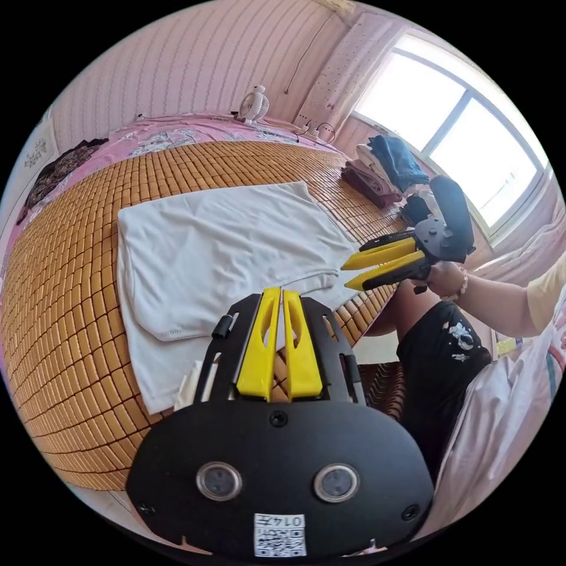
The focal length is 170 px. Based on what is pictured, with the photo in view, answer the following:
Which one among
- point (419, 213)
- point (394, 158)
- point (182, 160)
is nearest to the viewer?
point (182, 160)

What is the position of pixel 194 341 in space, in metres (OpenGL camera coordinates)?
(-0.140, -0.083, -0.230)

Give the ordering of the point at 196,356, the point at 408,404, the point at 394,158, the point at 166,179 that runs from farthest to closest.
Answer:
the point at 394,158 → the point at 166,179 → the point at 408,404 → the point at 196,356

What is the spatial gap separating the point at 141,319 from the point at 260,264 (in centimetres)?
24.5

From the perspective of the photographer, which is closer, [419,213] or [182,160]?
[182,160]

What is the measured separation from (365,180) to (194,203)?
839 mm

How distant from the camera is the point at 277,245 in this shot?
14.85 inches

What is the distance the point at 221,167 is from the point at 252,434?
70.3cm

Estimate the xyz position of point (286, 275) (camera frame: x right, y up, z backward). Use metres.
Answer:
(0.004, 0.027, -0.345)

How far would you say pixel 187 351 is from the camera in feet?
0.711

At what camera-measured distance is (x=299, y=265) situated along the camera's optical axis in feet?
1.211

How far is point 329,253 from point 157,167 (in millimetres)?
689

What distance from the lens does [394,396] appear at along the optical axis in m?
0.316

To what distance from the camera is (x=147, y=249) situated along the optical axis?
0.863 ft

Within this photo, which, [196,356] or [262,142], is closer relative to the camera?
[196,356]

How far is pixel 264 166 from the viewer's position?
1.898 feet

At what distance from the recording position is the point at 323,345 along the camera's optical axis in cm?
7.9

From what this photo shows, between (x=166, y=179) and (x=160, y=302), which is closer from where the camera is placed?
(x=160, y=302)

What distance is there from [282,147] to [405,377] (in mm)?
1227

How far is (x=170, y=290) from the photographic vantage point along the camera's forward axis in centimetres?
25.0

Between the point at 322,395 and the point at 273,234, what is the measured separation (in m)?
0.376

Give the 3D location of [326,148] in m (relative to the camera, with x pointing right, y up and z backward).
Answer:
(0.391, 1.278, -1.173)

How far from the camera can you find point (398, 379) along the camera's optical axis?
1.126ft
